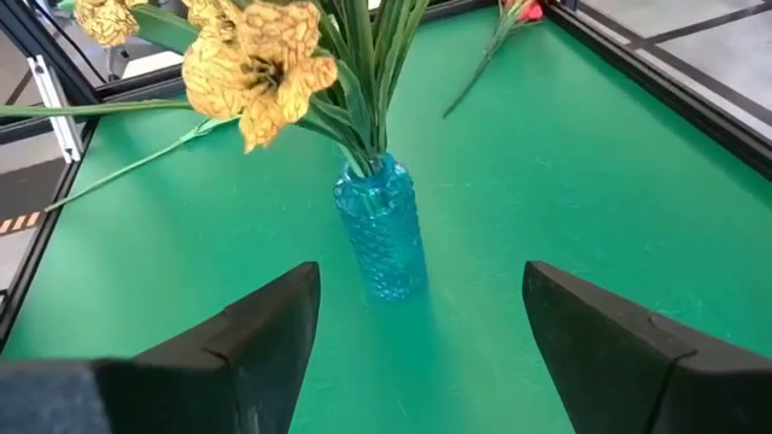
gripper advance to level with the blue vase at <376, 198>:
4.8 in
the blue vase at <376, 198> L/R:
Left
